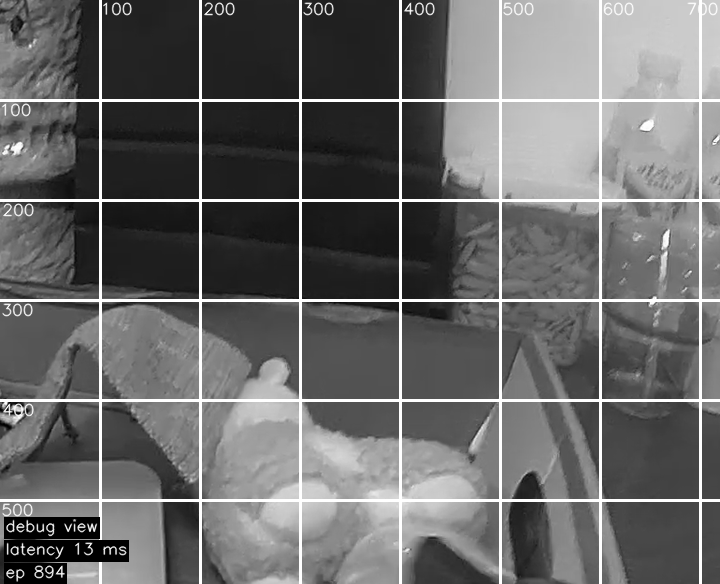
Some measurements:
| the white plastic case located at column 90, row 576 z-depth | 17.5 cm |
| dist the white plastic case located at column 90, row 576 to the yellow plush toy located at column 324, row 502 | 7.5 cm |
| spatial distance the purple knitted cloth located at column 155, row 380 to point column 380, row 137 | 24.9 cm |
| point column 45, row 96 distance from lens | 46.0 cm |
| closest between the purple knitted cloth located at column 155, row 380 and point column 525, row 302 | the purple knitted cloth located at column 155, row 380 |
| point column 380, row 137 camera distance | 42.8 cm |
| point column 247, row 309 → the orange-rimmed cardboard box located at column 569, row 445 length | 16.3 cm |
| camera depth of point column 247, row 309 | 32.1 cm |
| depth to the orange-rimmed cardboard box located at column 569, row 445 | 22.4 cm |
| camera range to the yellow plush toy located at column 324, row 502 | 20.8 cm |
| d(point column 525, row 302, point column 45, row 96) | 36.8 cm |
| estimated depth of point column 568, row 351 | 46.5 cm |
